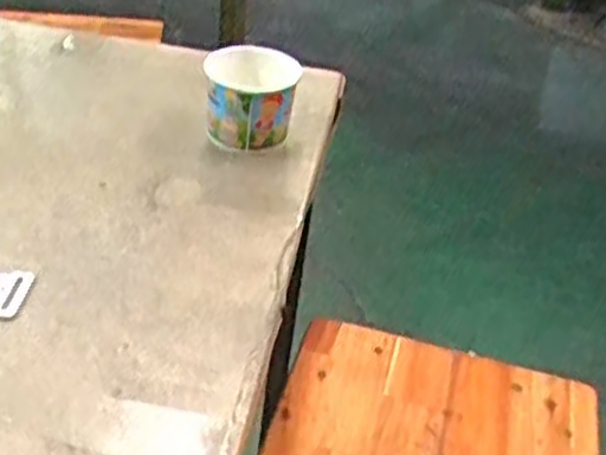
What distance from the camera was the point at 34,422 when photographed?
54.7cm

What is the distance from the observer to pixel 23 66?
0.94 metres

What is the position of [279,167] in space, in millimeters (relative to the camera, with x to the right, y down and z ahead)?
(-22, -57, 816)

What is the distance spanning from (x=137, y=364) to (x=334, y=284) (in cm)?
109.2

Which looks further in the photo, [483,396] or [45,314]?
[483,396]

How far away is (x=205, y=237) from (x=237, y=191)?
6.8cm

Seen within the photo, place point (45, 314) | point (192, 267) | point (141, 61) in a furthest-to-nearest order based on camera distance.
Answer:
1. point (141, 61)
2. point (192, 267)
3. point (45, 314)

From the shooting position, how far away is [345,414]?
0.79 meters

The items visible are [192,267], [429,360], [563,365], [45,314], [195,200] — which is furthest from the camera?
[563,365]

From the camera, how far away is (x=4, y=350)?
0.59 m

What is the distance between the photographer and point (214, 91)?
0.80 m

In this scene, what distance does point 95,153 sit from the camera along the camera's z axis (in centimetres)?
81.3

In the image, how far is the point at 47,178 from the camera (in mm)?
768

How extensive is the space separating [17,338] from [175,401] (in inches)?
5.05

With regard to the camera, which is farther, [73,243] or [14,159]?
[14,159]

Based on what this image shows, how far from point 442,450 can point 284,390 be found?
0.15m

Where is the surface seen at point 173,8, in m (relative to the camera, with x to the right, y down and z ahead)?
(-0.384, -0.647, 2.542)

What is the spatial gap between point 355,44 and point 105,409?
213.6 centimetres

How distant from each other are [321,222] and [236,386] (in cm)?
142.0

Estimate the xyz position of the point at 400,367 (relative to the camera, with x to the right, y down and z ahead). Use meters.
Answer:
(0.095, 0.137, 0.846)

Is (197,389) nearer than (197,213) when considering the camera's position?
Yes

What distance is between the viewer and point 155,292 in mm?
664

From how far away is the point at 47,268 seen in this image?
0.67 metres
